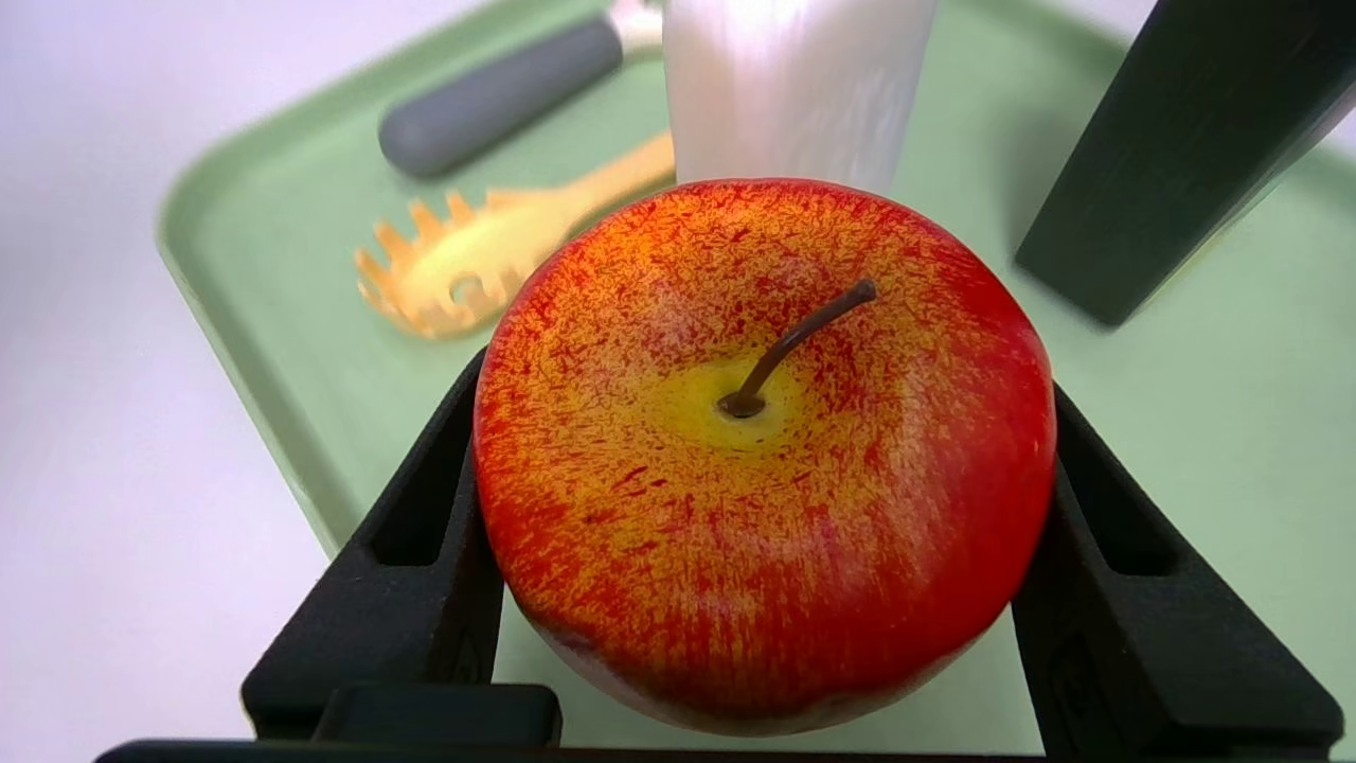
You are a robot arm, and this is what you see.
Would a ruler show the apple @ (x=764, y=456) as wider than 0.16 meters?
no
